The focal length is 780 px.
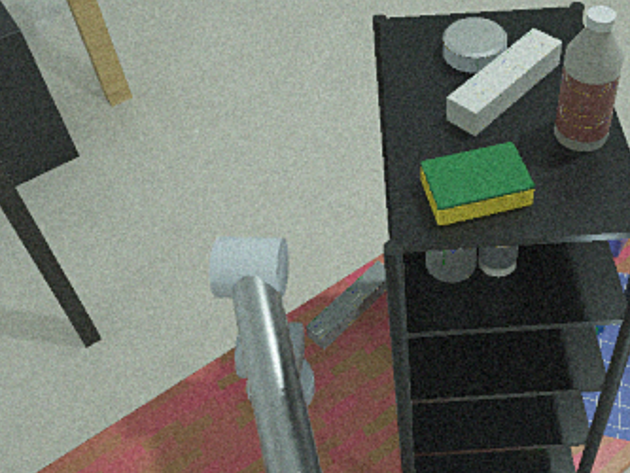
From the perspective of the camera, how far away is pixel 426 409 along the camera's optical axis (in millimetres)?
1294

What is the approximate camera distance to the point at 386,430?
1.481m

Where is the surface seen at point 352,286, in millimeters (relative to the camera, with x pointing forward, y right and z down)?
(1632, 83, 100)

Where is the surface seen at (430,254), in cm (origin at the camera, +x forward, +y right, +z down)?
(98.9, 14.8, 2.2)

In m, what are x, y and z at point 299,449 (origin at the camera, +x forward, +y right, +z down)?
(1.106, -0.015, 0.281)

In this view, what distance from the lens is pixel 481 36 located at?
990 millimetres

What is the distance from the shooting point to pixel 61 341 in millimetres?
2717

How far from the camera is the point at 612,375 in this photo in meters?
1.045

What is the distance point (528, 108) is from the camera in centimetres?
94.7

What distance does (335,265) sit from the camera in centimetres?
276.3

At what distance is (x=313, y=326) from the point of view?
158.7 cm

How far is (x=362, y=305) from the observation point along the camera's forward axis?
5.301ft
